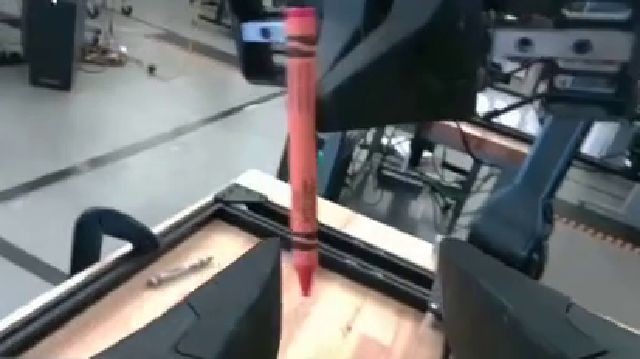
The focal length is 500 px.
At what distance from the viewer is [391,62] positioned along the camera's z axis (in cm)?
17.6

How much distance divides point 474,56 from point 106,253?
0.505 metres

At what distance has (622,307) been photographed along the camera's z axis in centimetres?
265.0

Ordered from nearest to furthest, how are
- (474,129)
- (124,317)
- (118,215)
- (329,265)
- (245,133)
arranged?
(124,317), (118,215), (329,265), (474,129), (245,133)

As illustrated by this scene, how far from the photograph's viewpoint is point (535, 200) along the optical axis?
54.0 centimetres

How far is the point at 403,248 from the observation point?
75.1 centimetres

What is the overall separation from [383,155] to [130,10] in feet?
13.564

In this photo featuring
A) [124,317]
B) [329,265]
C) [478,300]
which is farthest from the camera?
[329,265]

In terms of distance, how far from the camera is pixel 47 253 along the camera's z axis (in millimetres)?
1859

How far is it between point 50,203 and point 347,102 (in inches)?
91.02

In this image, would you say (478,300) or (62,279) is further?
(62,279)

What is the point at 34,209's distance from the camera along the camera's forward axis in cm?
209.0

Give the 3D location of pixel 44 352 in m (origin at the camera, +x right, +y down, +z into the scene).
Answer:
(-0.236, 0.148, 0.427)

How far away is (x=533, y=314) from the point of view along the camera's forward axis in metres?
0.071

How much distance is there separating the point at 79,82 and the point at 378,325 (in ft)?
11.458

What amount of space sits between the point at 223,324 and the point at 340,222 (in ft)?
2.345

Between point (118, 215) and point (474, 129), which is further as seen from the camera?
point (474, 129)

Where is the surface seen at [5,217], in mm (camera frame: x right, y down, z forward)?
(-1250, 151, 1983)

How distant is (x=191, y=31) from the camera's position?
18.284 feet

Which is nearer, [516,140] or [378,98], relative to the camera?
[378,98]

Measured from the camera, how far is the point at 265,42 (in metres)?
0.256

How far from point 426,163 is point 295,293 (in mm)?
2492

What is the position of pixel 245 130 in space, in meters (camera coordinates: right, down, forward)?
(-0.526, -0.346, 3.560)
